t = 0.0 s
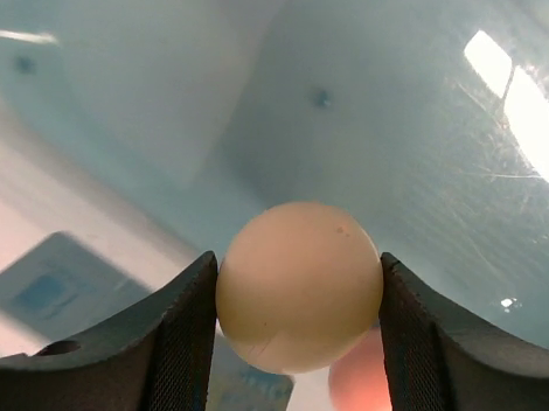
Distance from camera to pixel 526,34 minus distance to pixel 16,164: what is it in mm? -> approx. -72 millimeters
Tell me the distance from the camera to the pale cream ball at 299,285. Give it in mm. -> approx. 123 millimeters
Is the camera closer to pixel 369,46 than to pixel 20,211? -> yep
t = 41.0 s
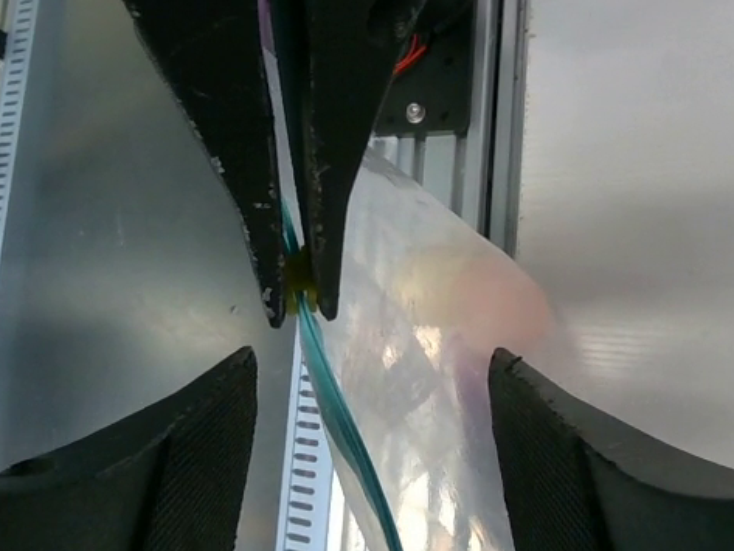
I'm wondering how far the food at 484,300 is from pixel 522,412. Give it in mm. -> approx. 287 millimeters
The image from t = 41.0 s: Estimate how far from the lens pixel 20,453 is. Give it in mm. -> approx. 566 millimeters
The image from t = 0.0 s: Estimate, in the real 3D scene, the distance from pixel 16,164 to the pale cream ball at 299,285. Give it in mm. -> approx. 168 millimeters
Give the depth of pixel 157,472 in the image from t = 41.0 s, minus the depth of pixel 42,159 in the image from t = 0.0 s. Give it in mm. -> -132 millimeters
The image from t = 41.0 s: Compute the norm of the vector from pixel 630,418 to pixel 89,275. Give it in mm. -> approx. 472 millimeters
